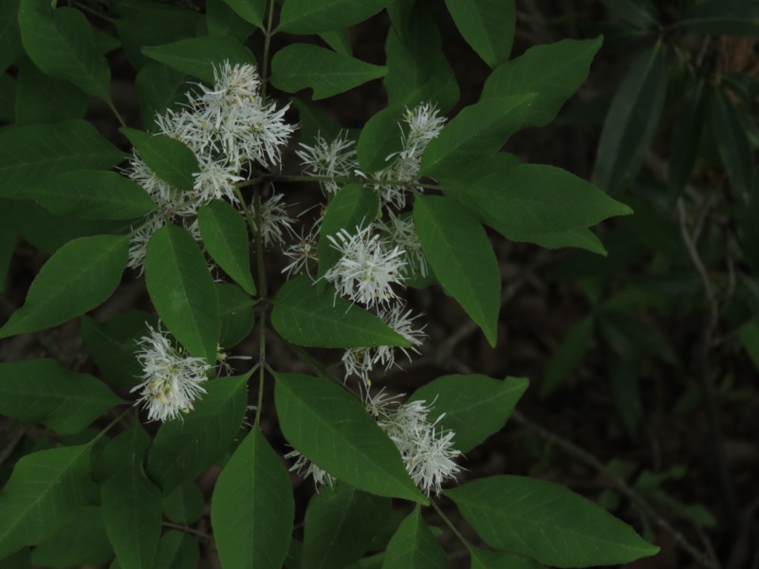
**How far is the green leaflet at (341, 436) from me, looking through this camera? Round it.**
17 inches.

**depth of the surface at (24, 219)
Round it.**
21 inches.

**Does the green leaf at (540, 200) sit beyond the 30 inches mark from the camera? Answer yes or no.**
No.

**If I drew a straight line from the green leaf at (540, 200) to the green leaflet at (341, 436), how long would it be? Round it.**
4 inches.

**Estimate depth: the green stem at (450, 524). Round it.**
19 inches.

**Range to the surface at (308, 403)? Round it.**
18 inches.

